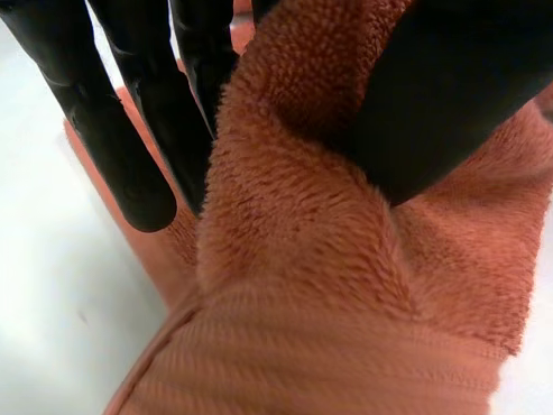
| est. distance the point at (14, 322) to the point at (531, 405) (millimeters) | 201 |
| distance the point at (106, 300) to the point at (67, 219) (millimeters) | 63 |
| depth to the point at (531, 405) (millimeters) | 128 |
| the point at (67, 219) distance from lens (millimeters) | 226 |
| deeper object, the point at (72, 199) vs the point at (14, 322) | point at (72, 199) |
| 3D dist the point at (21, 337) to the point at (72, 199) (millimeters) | 81 |
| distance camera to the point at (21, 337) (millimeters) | 183 |
